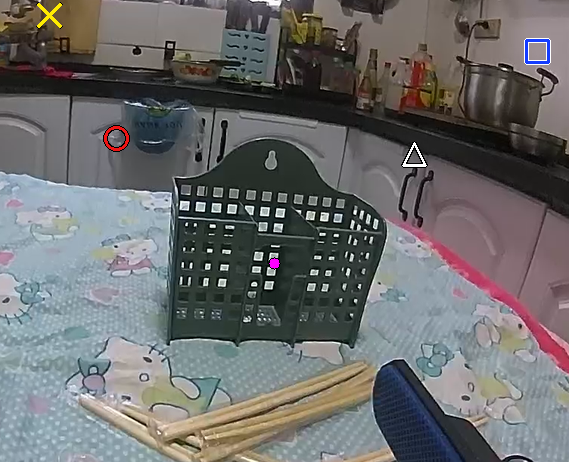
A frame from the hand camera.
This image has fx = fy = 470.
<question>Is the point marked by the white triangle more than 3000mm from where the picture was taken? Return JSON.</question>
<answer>{"result": false}</answer>
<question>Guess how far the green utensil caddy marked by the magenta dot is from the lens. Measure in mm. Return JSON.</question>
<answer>{"result_mm": 372}</answer>
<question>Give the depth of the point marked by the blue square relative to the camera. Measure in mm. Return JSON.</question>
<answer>{"result_mm": 1298}</answer>
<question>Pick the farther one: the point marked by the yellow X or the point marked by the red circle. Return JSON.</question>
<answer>{"result": "point marked by the yellow X"}</answer>
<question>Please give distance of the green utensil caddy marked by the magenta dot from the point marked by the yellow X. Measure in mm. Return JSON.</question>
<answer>{"result_mm": 1630}</answer>
